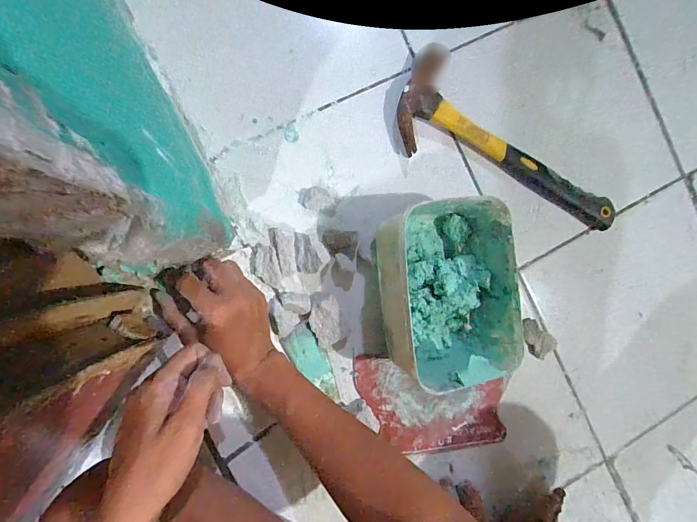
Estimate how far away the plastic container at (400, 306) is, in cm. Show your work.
Edges: (449, 198), (449, 390)
True size parallel to the image plane ≈ 22.6 cm
Size in the image = 390 - 198 = 192 px
Focal length ≈ 360 px
Depth = focal length * true size / size in the image = 360 * 22.6 / 192 = 42.4 cm
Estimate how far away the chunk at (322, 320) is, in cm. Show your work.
Edges: (321, 292), (326, 348)
True size parallel to the image plane ≈ 6.7 cm
Size in the image = sqrt((326 - 321)^2 + (348 - 292)^2) = 56 px
Depth = focal length * true size / size in the image = 360 * 6.7 / 56 = 43.1 cm
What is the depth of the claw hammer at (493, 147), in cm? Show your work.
Edges: (415, 55), (604, 231)
True size parallel to the image plane ≈ 33.6 cm
Size in the image = sqrt((604 - 415)^2 + (231 - 55)^2) = 258 px
Depth = focal length * true size / size in the image = 360 * 33.6 / 258 = 46.9 cm
